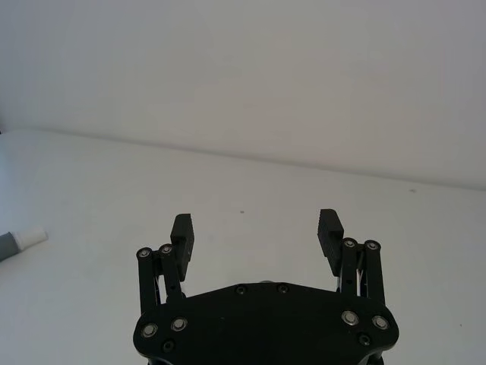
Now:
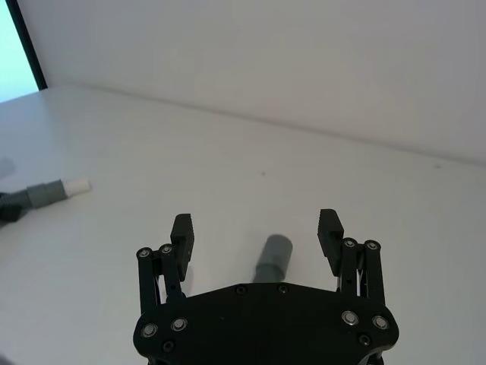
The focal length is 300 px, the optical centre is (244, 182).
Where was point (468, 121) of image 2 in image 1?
[437, 145]
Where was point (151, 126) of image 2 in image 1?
[118, 165]
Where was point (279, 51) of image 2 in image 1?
[250, 84]
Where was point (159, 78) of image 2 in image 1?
[126, 116]
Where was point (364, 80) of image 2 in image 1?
[335, 110]
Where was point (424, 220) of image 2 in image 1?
[412, 247]
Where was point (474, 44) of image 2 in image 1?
[434, 73]
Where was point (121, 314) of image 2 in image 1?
out of view
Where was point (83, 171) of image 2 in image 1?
[40, 219]
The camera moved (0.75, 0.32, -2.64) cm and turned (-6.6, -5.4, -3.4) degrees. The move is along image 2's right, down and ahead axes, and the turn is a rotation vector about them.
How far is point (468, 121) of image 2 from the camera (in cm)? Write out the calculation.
In image 1: (437, 145)
Lens distortion: small
Corrected for the turn = (437, 145) rotated by (6.6, 5.4, 3.4) degrees = (487, 119)
Disparity in x = 487 - 468 = 19 px
Pixels from centre = 487 - 244 = 243 px
Depth = (focal length × move right - pixels from centre × move ahead) / disparity = (300 × 0.75 - 243 × (-2.64)) / 19 = (225 - (-641.52)) / 19 = 866.52 / 19 = 45.6 cm
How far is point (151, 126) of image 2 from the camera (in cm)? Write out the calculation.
In image 1: (118, 165)
Lens distortion: small
Corrected for the turn = (118, 165) rotated by (6.6, 5.4, 3.4) degrees = (151, 125)
Disparity in y = 125 - 126 = -1 px, too small to triangulate
Depth by eye ≈ 55.8 cm
